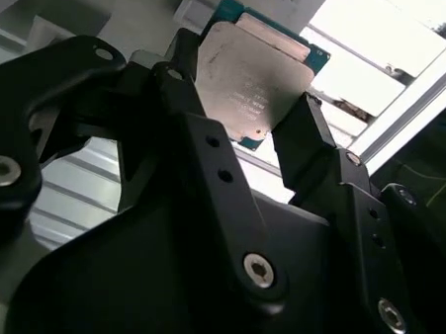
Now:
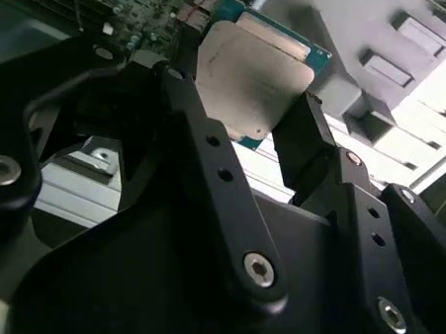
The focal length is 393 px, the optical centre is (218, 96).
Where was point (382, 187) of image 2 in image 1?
hidden
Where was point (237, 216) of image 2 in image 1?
on the gripper
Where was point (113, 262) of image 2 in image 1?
on the gripper
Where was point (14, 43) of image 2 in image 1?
out of view
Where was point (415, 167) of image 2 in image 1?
hidden
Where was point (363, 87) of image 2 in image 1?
hidden
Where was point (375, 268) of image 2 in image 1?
on the gripper
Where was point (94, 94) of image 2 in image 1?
on the gripper
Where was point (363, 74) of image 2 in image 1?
hidden
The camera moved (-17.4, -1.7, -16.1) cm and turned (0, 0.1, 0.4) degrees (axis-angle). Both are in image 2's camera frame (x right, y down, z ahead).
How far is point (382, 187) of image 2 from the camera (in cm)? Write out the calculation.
Match in image 1: hidden, so can't triangulate
Depth ≈ 51.0 cm
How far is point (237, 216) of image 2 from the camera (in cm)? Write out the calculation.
Match in image 1: it moves with the camera, so can't triangulate
Depth ≈ 7.1 cm
